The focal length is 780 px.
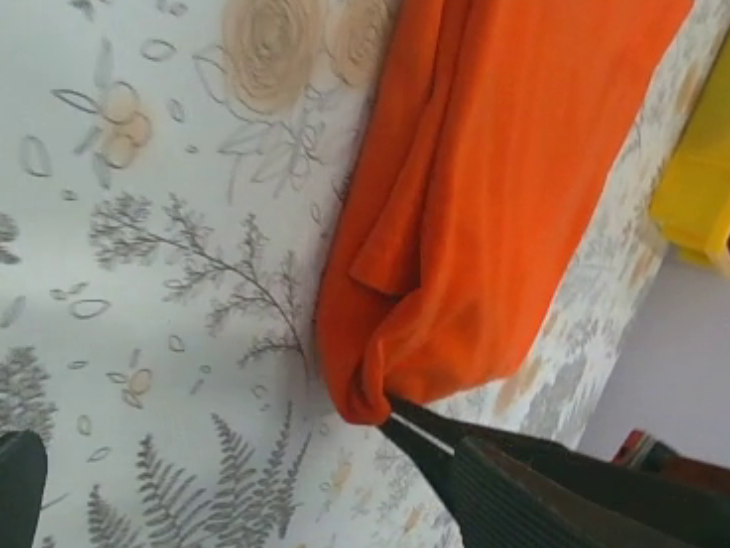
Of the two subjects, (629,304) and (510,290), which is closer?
(510,290)

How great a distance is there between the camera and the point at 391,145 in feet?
0.781

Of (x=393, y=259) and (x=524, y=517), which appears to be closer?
(x=524, y=517)

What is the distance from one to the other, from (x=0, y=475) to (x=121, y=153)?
0.244 ft

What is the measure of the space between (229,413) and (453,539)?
0.357 metres

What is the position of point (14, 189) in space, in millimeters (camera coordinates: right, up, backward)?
(-66, 16, -143)

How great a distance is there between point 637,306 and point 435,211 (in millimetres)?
636

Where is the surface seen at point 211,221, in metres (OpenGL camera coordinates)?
(-0.039, 0.013, -0.197)

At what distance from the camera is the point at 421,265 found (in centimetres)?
24.6

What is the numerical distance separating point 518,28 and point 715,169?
1.475 ft

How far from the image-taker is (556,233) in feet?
1.242

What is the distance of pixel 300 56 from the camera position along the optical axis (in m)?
0.207

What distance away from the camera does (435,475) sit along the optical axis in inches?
9.72

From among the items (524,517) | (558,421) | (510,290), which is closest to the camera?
(524,517)

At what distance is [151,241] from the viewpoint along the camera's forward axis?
0.181 metres

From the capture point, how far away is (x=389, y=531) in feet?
1.371

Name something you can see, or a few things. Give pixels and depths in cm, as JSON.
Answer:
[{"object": "orange-red t-shirt", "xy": [502, 173], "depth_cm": 28.2}]

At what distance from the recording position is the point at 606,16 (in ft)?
1.068
